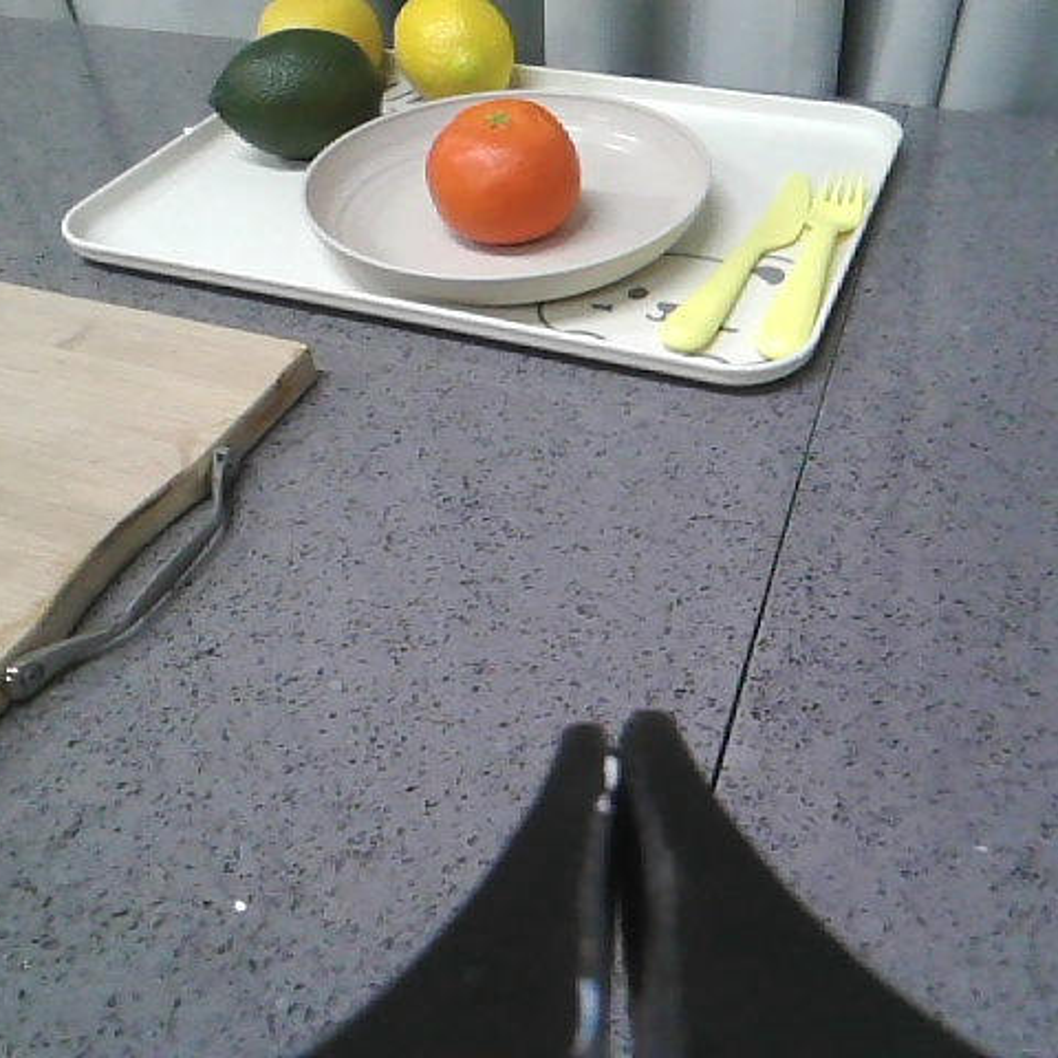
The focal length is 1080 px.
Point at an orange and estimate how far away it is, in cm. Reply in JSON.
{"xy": [501, 166], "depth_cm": 48.3}
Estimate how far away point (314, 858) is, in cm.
29.5
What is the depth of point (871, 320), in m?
0.480
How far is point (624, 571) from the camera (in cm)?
37.1
